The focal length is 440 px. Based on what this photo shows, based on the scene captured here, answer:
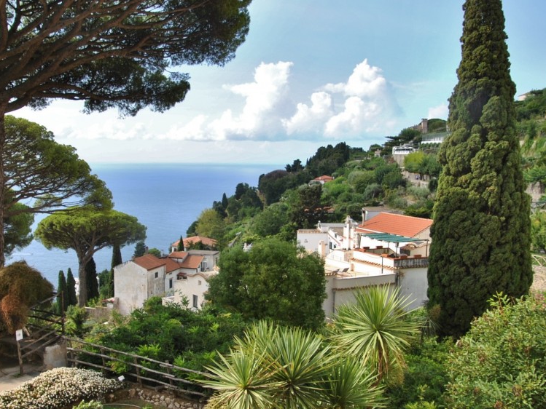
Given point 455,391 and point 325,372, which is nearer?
point 325,372

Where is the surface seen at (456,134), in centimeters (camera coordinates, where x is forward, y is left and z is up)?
(1471, -586, 222)

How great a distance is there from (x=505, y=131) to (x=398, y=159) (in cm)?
4546

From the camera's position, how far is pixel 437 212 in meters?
15.0

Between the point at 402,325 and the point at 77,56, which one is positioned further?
the point at 77,56

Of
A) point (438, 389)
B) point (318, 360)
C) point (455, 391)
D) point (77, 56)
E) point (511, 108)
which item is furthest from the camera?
point (511, 108)

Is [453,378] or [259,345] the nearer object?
[259,345]

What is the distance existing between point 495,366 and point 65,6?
8.26 m

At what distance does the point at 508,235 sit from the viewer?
44.6 ft

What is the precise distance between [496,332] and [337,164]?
207 ft

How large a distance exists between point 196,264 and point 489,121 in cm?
2470

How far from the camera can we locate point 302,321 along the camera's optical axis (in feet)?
45.4

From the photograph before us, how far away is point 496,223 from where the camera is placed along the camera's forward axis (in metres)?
13.6

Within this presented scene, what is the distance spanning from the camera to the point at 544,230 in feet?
72.8

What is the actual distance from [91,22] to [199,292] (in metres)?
13.7

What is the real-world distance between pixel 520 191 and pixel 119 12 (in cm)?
1219

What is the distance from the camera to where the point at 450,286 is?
46.7 ft

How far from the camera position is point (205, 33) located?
1012 centimetres

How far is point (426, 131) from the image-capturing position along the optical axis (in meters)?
76.9

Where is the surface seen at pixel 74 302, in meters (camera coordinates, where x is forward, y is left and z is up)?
(27.47, 12.74, -6.31)

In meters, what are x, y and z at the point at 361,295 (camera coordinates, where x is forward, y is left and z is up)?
(6.03, -1.19, -1.23)

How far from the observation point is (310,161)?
73.3 m

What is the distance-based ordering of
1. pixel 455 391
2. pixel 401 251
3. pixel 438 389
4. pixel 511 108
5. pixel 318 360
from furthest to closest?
pixel 401 251 → pixel 511 108 → pixel 438 389 → pixel 455 391 → pixel 318 360
